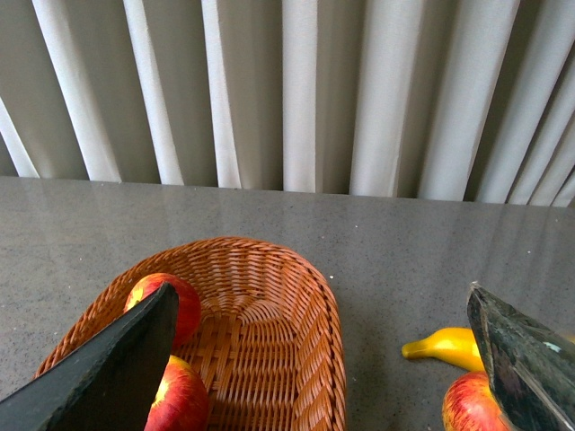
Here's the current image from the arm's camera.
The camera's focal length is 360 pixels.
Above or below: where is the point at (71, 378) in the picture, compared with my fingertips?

Below.

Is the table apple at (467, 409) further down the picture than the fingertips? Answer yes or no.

Yes.

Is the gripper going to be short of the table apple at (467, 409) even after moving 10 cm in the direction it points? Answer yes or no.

No.

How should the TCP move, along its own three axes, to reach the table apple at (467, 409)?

Right by 130 mm, then down by 192 mm, then forward by 86 mm.

